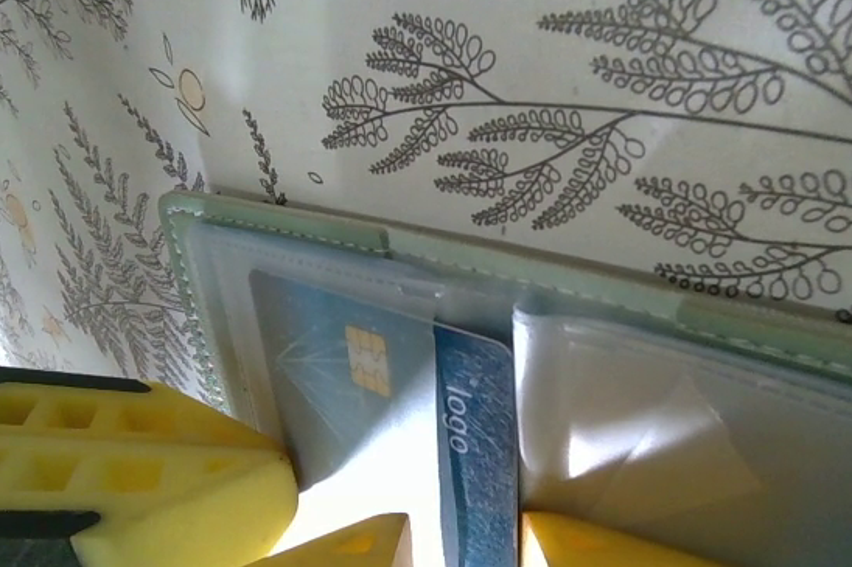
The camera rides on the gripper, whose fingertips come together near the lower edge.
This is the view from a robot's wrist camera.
From the lens, the blue card at (x=473, y=449) is about 4 inches away.
